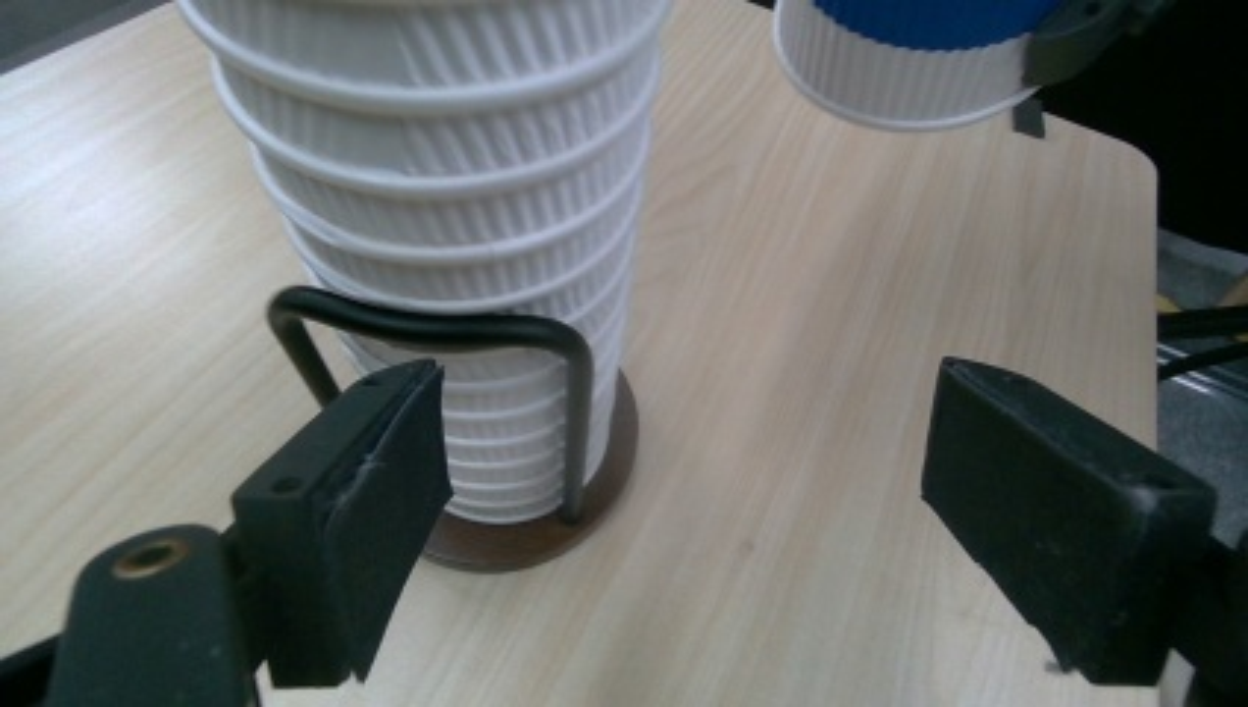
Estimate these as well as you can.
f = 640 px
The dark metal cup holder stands 13 cm high.
